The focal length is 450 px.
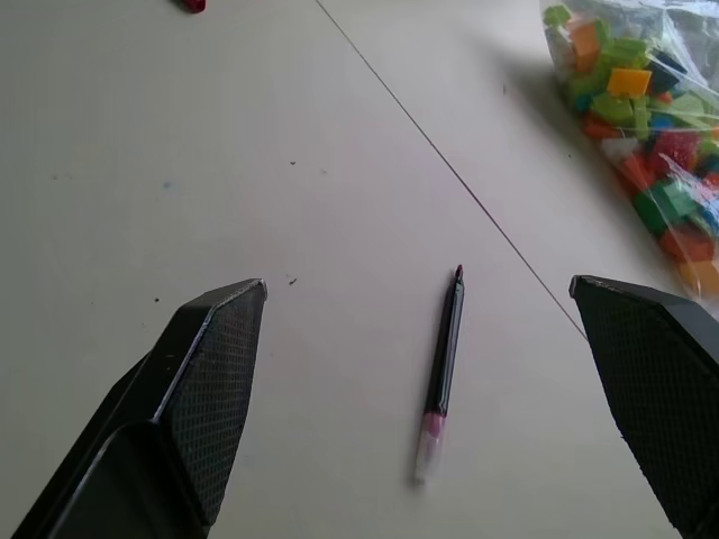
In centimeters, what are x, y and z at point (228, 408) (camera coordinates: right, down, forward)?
(-2.2, 2.5, 7.8)

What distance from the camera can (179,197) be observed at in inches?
10.03

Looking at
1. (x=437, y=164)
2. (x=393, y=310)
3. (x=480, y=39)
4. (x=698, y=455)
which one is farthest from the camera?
(x=480, y=39)

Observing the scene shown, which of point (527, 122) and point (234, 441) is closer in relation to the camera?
point (234, 441)

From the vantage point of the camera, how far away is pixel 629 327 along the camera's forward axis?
8.0 cm

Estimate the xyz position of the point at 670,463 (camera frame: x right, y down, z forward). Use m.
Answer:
(0.050, 0.031, 0.069)

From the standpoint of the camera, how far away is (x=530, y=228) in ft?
1.18

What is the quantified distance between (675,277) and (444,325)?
269 millimetres

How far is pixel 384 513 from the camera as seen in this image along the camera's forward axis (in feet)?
0.68

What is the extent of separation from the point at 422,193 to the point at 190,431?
0.963ft

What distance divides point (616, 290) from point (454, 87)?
385 mm

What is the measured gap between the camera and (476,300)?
0.30 metres

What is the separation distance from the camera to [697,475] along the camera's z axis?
0.211ft

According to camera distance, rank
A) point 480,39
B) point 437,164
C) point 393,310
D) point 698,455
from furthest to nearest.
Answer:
point 480,39
point 437,164
point 393,310
point 698,455

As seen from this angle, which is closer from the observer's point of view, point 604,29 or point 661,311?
point 661,311

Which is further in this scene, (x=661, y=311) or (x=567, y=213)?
(x=567, y=213)

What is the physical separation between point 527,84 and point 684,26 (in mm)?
142

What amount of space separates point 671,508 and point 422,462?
0.17m

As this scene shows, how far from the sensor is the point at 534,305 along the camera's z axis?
12.51 inches

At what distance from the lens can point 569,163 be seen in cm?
42.8

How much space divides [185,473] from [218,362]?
0.058ft

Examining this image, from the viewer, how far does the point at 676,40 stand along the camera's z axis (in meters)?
0.41

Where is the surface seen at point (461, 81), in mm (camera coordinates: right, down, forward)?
(105, -184, 432)
